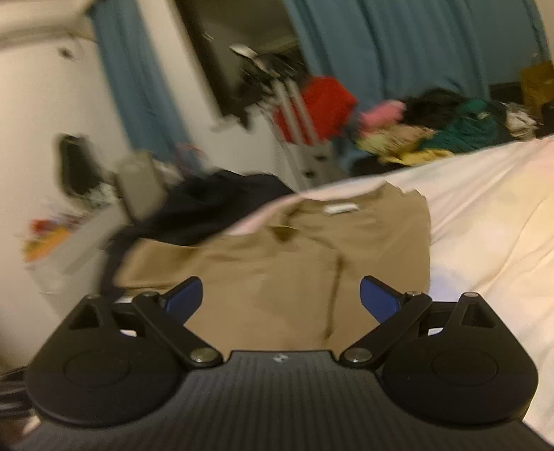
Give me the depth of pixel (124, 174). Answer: 1.114 m.
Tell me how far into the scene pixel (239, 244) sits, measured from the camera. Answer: 0.444 m.
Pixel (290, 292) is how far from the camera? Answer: 0.284 m.
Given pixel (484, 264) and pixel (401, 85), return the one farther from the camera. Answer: Pixel (401, 85).
